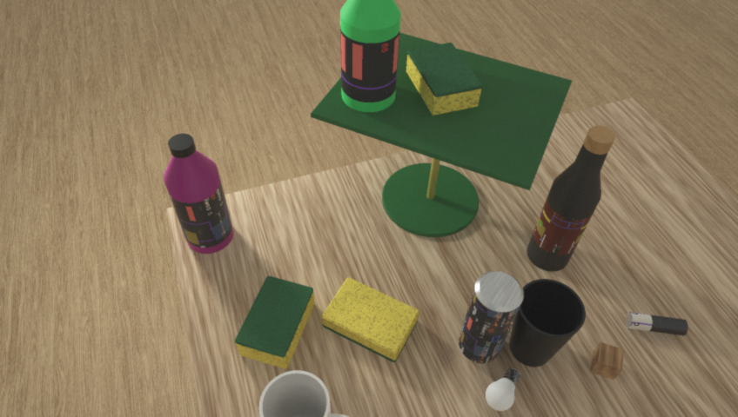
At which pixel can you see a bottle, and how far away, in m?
[570, 203], 0.689 m

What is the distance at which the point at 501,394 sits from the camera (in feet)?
2.107

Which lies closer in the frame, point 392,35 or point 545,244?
point 392,35

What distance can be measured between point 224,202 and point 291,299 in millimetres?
165

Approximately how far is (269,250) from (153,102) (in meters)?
1.450

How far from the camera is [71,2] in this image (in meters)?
2.460

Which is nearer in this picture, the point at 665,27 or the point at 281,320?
the point at 281,320

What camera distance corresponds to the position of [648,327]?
722 millimetres

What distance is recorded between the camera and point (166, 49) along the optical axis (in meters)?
2.245

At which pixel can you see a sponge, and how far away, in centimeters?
[275,321], 69.0 centimeters

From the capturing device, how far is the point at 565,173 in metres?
0.691

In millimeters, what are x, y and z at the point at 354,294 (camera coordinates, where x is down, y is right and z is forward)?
(111, -19, 730)

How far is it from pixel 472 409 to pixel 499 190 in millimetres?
359

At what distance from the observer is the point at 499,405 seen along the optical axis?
25.30 inches

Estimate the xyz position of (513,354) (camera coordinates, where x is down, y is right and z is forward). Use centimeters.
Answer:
(18.2, 18.1, 70.4)

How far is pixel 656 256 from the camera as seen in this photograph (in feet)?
2.669

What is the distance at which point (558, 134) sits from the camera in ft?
3.216

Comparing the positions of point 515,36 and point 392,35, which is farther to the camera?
point 515,36

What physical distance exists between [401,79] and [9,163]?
1.617 metres
